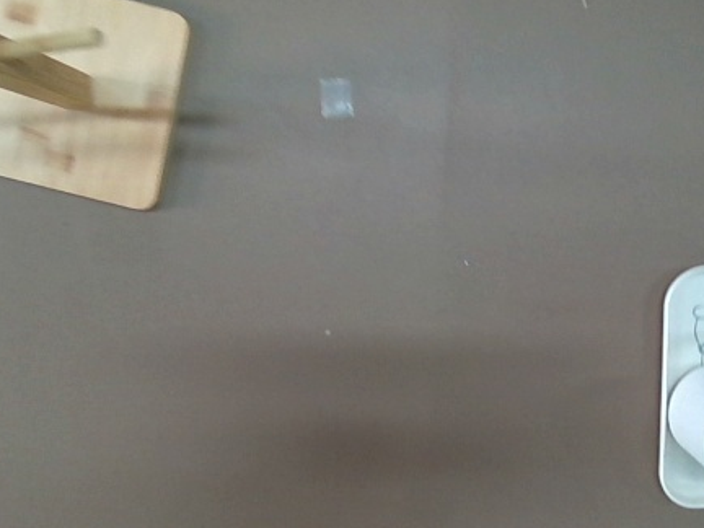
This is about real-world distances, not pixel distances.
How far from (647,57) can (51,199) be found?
0.510 metres

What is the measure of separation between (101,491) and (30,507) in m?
0.067

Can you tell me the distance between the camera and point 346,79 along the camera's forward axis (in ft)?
1.745

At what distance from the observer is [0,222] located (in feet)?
1.832

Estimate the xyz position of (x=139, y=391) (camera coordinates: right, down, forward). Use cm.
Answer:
(-18.5, 11.3, 56.1)

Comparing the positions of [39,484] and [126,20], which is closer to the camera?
[126,20]

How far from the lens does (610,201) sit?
1.719 ft

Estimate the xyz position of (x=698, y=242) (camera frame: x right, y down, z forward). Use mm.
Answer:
(298, -19, 521)

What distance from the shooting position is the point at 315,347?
548 mm

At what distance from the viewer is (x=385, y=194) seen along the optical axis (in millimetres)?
536

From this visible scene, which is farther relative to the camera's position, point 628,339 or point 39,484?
point 39,484

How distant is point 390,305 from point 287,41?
0.232 metres

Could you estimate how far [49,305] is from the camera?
1.839 ft

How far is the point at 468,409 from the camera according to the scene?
1.782ft

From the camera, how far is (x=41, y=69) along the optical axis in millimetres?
461

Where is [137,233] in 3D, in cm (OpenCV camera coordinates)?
(-17.9, -2.4, 55.1)

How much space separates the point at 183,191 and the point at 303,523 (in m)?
0.310

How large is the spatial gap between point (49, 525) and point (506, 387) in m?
0.429

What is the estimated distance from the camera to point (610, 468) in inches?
21.20

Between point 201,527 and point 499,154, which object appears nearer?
point 499,154

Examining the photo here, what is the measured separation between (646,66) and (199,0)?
0.368 meters
